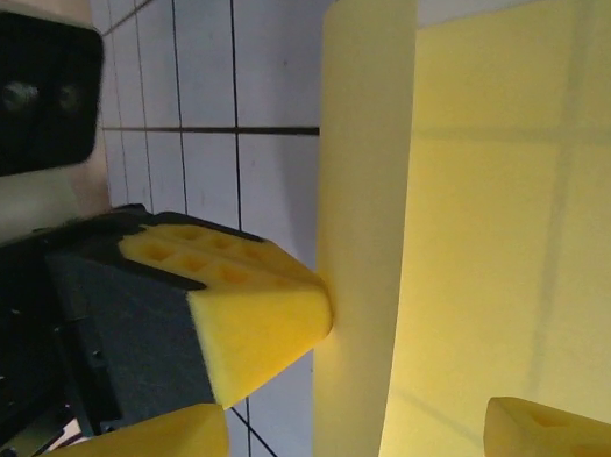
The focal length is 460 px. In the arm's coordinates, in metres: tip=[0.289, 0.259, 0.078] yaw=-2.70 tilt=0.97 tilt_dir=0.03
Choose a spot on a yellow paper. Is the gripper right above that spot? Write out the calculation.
Yellow paper: pixel (548, 250)
Where the gripper would land: (538, 352)
Error right in the picture ≈ 0.002 m
Error up in the picture ≈ 0.030 m
Picture right, in the arm's axes = (cos(yaw), sin(yaw)) = (cos(-2.70), sin(-2.70)) = (-0.904, -0.427)
Picture up, in the arm's axes = (-sin(yaw), cos(yaw)) = (0.427, -0.904)
Move = error right × picture right + error up × picture up = 0.002 × (-0.904, -0.427) + 0.030 × (0.427, -0.904) = (0.011, -0.028) m
Target = tip + move = (0.289, 0.259) + (0.011, -0.028) = (0.300, 0.231) m
Length of the move = √(0.011² + (-0.028)²) = 0.030 m
Lined up (within 0.02 m)? 0.030 ≥ 0.02, so no
